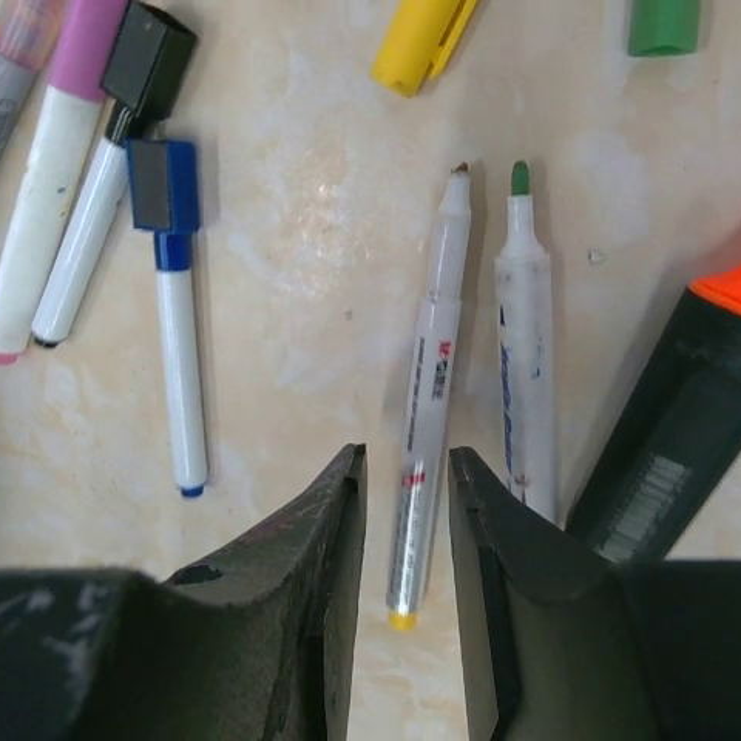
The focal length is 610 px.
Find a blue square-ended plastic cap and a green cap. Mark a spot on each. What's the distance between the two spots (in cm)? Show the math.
Blue square-ended plastic cap: at (164, 181), depth: about 14.9 cm
Green cap: at (664, 27), depth: about 11.2 cm
Difference across the image: about 11.1 cm
Depth difference = 14.9 - 11.2 = 3.7 cm
Distance = sqrt(difference across the image^2 + depth difference^2) = sqrt(11.1^2 + 3.7^2) = 11.7 cm
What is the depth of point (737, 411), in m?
0.12
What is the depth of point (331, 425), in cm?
17.2
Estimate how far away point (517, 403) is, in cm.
14.3
